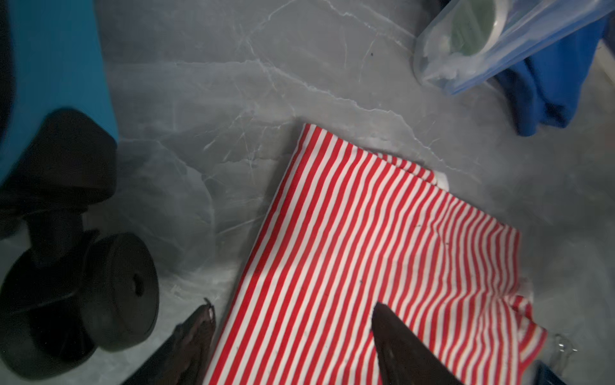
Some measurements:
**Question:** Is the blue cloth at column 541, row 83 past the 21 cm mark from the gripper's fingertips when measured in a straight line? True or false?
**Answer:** True.

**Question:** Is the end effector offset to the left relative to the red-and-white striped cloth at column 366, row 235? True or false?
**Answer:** True.

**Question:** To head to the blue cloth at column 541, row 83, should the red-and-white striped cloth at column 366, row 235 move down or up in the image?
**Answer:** Up.

